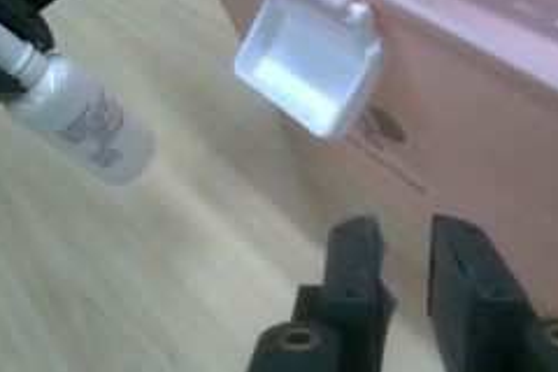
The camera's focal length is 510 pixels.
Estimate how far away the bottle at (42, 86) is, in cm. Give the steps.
Physical span ≈ 2.8 cm
Edges: (20, 119), (64, 57)
Span in pixels = √((64 − 20)² + (119 − 57)²) = 76 px
Distance = focal length × physical span ÷ span in pixels = 510 × 2.8 ÷ 76 = 18.8 cm
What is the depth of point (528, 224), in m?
0.151
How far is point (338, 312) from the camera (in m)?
0.076
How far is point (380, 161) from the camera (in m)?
0.217
